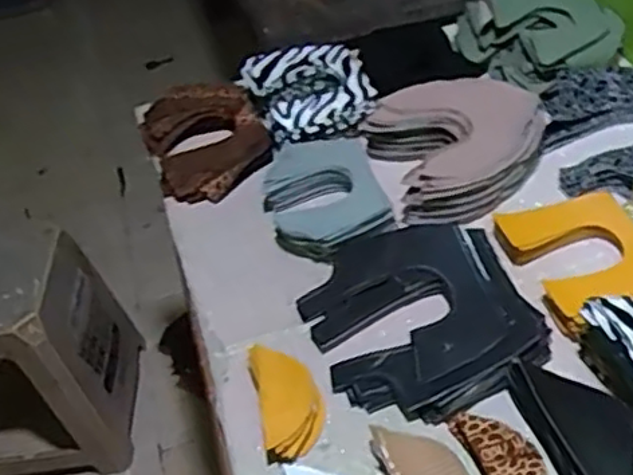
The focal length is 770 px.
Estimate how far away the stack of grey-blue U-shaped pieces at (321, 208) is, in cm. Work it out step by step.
Edges: (279, 148), (331, 257)
Real size ~ 13.0 cm
Size in the image = sqrt((331 - 279)**2 + (257 - 148)**2) = 121 px
Distance from the camera = focal length * real size / size in the image = 770 * 13.0 / 121 = 82.7 cm
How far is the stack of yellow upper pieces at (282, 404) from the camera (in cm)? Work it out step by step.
Edges: (265, 346), (288, 462)
Real size ~ 10.5 cm
Size in the image = sqrt((288 - 265)**2 + (462 - 346)**2) = 118 px
Distance from the camera = focal length * real size / size in the image = 770 * 10.5 / 118 = 68.5 cm
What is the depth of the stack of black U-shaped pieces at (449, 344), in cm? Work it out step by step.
Edges: (332, 389), (519, 292)
Real size ~ 19.7 cm
Size in the image = sqrt((519 - 332)**2 + (389 - 292)**2) = 211 px
Distance from the camera = focal length * real size / size in the image = 770 * 19.7 / 211 = 71.9 cm
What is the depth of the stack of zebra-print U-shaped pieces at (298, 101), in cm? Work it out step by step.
Edges: (238, 86), (374, 86)
Real size ~ 16.4 cm
Size in the image = 374 - 238 = 136 px
Distance from the camera = focal length * real size / size in the image = 770 * 16.4 / 136 = 92.9 cm
